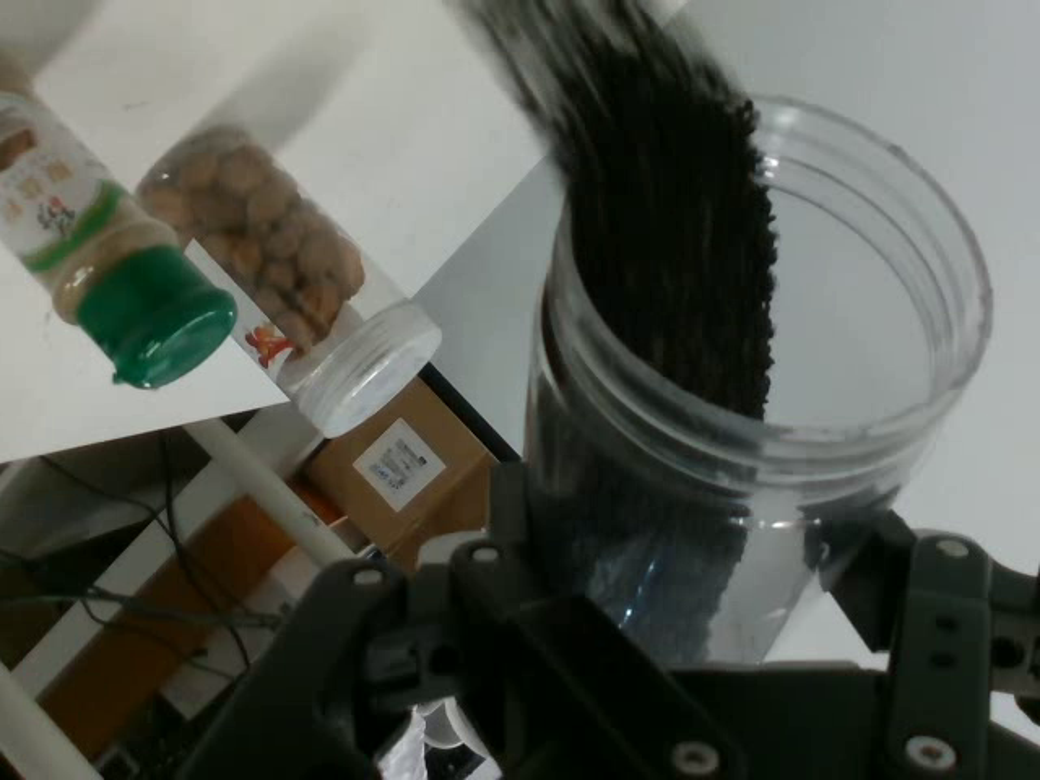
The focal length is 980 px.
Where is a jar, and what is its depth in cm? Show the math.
Position in the image: (351, 340)
Endpoints: (169, 151), (394, 395)
Size in pixels = sqrt((394 - 169)^2 + (395 - 151)^2) = 332 px
Actual size: about 13.0 cm
Distance from the camera = focal length * actual size / size in pixels = 980 * 13.0 / 332 = 38.4 cm
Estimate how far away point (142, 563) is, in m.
1.340
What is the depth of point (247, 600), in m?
1.299
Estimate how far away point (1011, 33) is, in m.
0.678
